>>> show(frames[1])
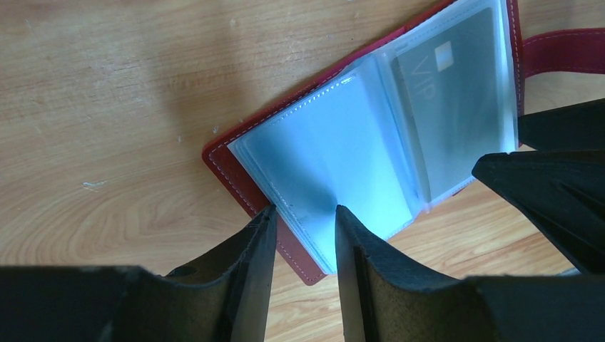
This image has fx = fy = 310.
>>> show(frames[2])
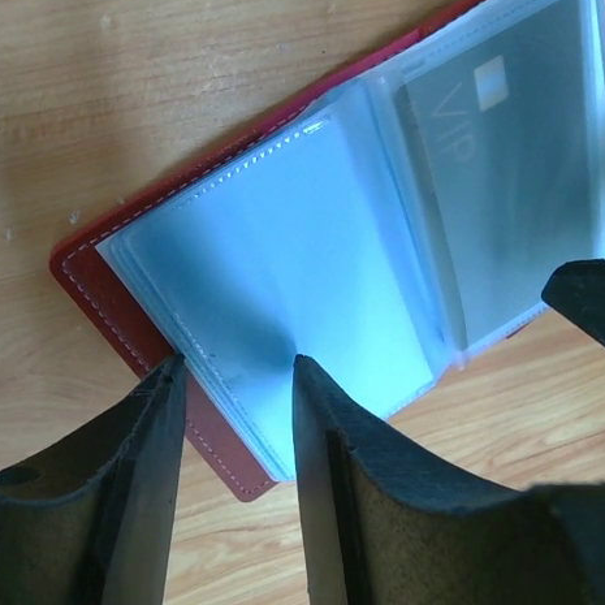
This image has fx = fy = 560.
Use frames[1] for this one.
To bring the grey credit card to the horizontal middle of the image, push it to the left.
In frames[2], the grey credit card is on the right.
